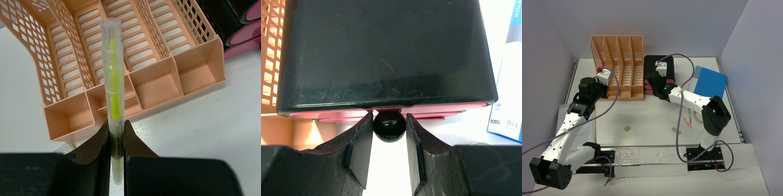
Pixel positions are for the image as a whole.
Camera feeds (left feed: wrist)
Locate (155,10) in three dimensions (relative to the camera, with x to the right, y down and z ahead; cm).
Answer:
(6.0, -20.9, 43.1)

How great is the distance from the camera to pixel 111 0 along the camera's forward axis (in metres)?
0.455

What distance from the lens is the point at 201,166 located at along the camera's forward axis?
33mm

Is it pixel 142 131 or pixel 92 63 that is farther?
pixel 92 63

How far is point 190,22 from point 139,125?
0.795 feet

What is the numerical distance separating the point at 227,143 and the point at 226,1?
238 millimetres

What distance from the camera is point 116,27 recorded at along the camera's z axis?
0.072 meters

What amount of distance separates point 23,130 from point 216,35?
0.439 meters

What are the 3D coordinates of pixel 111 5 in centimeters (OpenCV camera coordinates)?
(-4.8, -23.6, 45.5)

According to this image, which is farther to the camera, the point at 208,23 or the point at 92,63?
the point at 92,63

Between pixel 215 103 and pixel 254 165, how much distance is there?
0.128 meters

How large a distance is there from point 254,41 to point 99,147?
36.3 centimetres

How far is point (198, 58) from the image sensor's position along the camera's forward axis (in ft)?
1.111

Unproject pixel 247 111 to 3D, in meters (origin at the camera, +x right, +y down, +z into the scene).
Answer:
(0.224, 0.025, 0.341)

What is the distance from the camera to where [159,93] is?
35.1 centimetres

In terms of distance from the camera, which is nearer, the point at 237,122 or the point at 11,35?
the point at 237,122

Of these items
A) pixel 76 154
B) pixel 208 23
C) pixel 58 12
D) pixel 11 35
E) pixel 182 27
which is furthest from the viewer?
pixel 11 35

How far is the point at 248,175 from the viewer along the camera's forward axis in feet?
1.026

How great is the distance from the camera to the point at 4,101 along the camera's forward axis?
42.9cm

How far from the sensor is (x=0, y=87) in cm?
44.3

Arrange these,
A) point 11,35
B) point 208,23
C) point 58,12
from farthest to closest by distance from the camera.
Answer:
point 11,35 > point 58,12 > point 208,23

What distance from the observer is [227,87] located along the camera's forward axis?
1.178 ft

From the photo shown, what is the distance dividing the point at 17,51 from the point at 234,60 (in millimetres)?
524
